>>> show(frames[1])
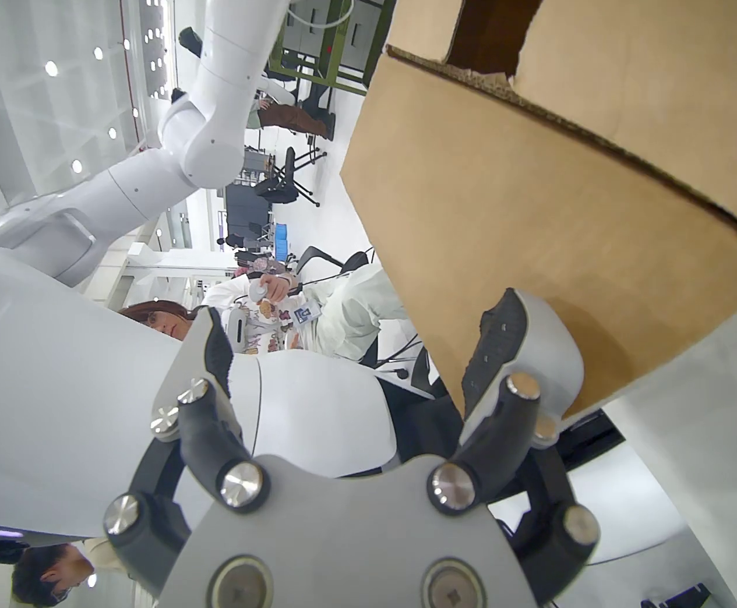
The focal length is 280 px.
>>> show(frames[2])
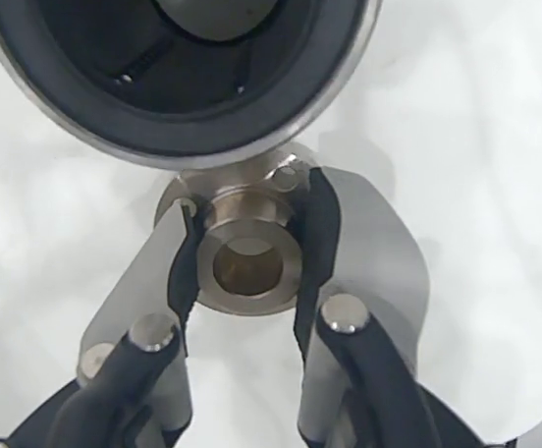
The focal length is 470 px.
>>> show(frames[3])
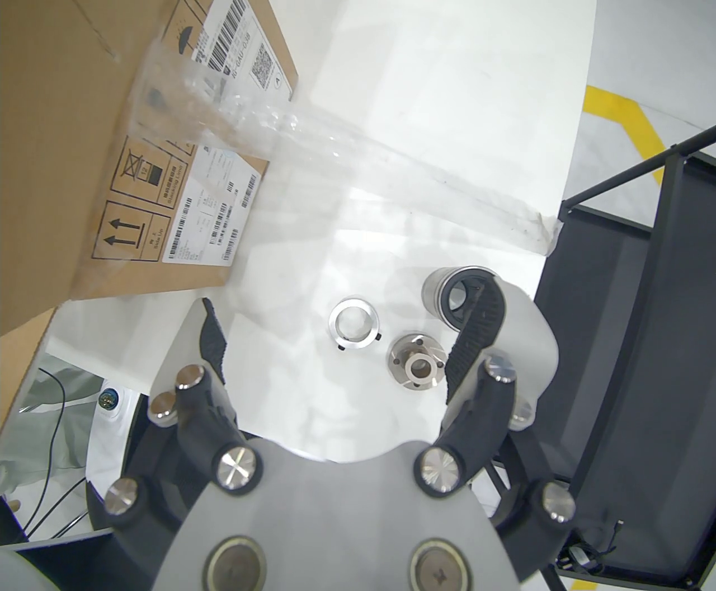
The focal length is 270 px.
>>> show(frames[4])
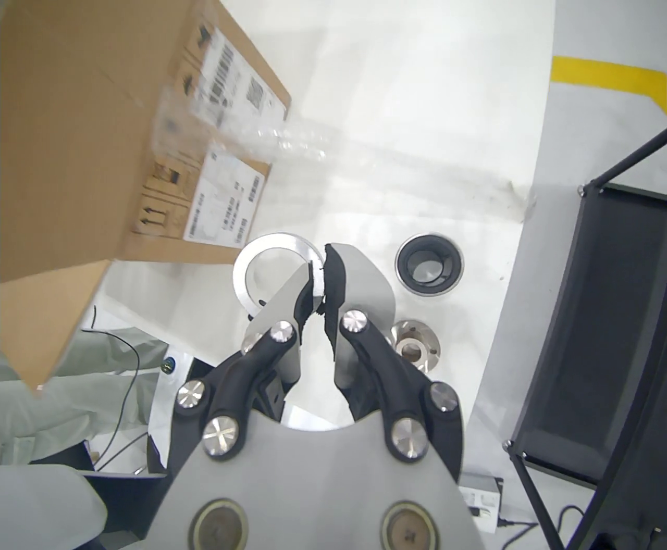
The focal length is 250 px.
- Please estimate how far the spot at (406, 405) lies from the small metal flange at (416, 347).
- Best guess: 8.3 inches.
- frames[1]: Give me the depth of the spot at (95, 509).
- Its depth is about 8.4 inches.
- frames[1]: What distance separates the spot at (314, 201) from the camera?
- Close to 130.9 inches.
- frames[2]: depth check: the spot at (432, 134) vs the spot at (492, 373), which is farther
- Probably the spot at (492, 373).
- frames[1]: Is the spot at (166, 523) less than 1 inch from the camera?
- no
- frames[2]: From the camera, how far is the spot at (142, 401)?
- Approximately 3.1 inches.
